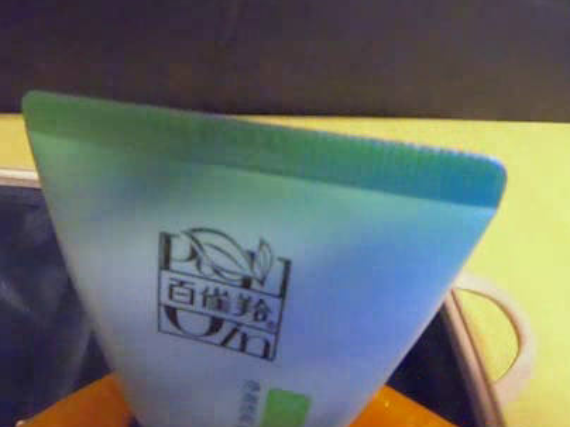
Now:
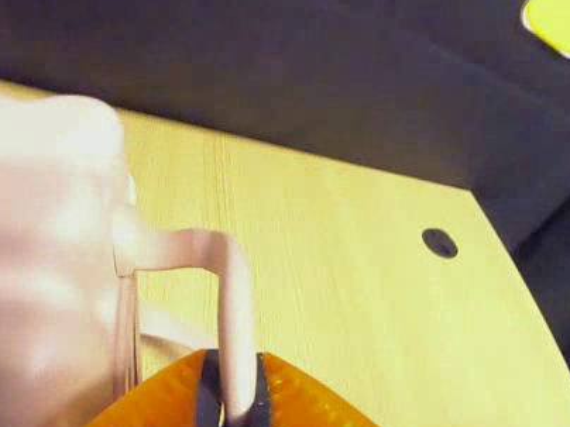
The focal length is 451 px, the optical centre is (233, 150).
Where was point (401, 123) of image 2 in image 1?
[539, 74]
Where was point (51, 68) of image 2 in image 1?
[245, 92]
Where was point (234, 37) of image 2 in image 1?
[403, 27]
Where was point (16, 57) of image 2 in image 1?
[212, 83]
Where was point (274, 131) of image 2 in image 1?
[444, 105]
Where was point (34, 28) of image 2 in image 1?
[229, 53]
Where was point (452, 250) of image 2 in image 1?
out of view
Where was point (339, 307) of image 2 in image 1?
[554, 232]
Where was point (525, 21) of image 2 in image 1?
out of view
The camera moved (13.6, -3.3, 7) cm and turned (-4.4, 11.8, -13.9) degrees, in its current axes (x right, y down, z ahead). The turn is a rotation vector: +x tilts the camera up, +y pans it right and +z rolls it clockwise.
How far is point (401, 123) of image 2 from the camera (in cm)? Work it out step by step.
In image 1: (539, 74)
Lens distortion: too large to triangulate
Depth by eye ≈ 54.6 cm
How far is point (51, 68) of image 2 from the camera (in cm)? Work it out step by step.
In image 1: (245, 92)
Lens distortion: too large to triangulate
Depth by eye ≈ 47.1 cm
